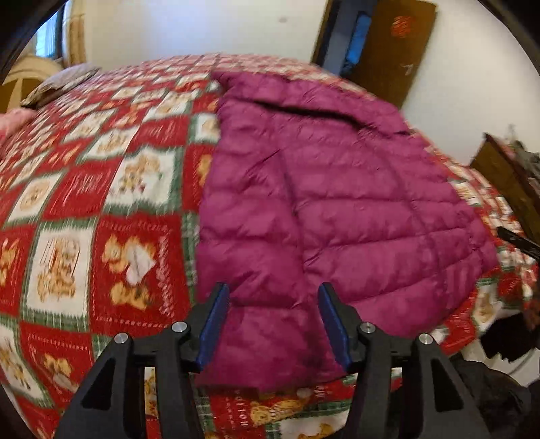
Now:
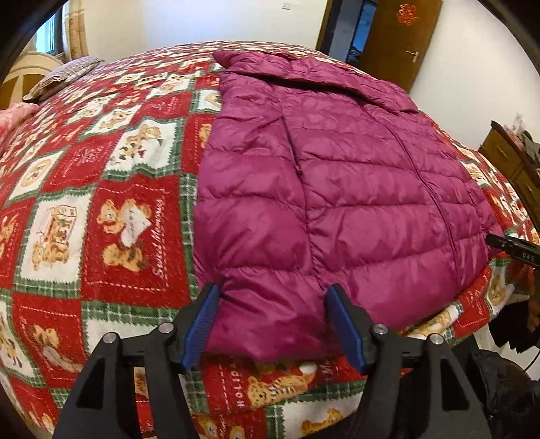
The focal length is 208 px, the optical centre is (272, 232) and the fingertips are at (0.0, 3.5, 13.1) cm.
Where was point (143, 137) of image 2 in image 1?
[143, 168]
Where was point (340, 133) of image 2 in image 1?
[334, 166]
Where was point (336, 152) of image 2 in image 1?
[330, 189]
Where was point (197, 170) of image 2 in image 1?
[198, 209]
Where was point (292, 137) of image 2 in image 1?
[288, 174]
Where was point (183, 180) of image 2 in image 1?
[185, 220]
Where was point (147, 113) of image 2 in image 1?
[145, 140]
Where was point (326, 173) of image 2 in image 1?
[320, 212]
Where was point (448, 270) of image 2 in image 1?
[433, 299]
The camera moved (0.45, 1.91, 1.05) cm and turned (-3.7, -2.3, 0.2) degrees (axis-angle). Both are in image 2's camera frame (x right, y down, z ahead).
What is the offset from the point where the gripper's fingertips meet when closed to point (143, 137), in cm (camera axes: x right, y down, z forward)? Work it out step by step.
Match in image 1: (143, 168)
Lens distortion: too large to triangulate
Estimated depth ≈ 16.2 cm
Right of the camera ≈ -12.8 cm
Down from the camera ≈ -9.5 cm
Offset = (right, down, depth) − fingertips = (-12.8, -9.5, 16.2) − (0.0, 3.5, 13.1) = (-12.8, -13.0, 3.1) cm
Between the fingers? no
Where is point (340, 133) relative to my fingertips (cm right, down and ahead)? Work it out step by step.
Match in image 1: (334, 166)
Lens distortion: too large to triangulate
Estimated depth ≈ 18.9 cm
Right of the camera ≈ 7.0 cm
Down from the camera ≈ -10.2 cm
Offset = (right, down, depth) − fingertips = (7.0, -10.2, 18.9) − (0.0, 3.5, 13.1) = (7.0, -13.7, 5.8) cm
Between the fingers? no
